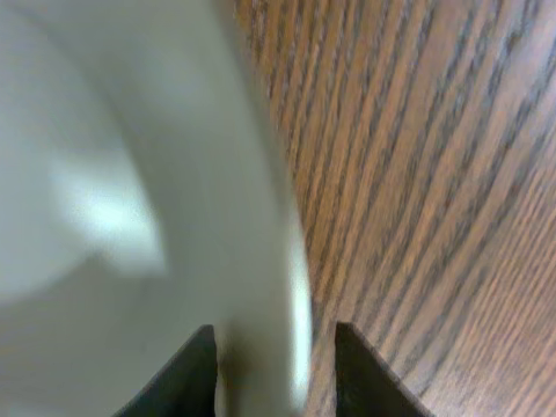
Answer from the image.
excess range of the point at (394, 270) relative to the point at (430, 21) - 21 millimeters.
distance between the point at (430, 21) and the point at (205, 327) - 85 millimeters.
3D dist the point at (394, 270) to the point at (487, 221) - 25 millimeters.
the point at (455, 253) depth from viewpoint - 94 millimeters.
